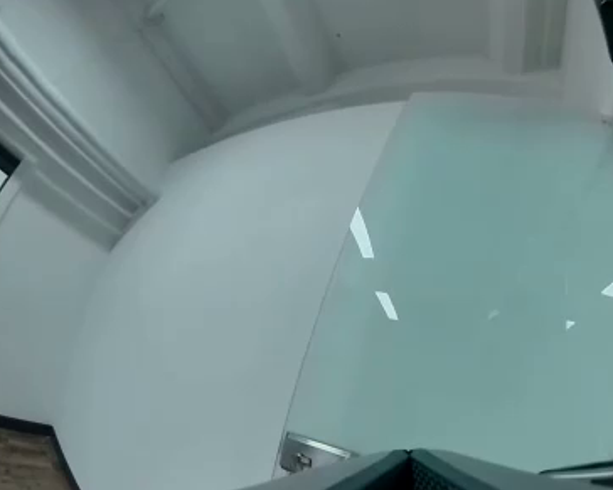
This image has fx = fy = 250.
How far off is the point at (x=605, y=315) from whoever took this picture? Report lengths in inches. Relative to the camera, the point at (x=605, y=315) sits at a depth of 10 inches.
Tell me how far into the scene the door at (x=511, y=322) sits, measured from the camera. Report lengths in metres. The estimated depth of the door at (x=511, y=322) from the camera is 0.34 metres.
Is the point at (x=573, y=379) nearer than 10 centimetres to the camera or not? No.
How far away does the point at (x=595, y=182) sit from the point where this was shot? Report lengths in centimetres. Along the camera's viewing axis, the point at (x=595, y=182) is 41 centimetres out.
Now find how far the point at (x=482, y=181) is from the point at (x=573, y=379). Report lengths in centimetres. Between the point at (x=573, y=379) and the point at (x=482, y=181), the distance is 52 centimetres.
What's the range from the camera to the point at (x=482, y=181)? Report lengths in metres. The distance between the lens and the point at (x=482, y=181) is 0.56 metres.
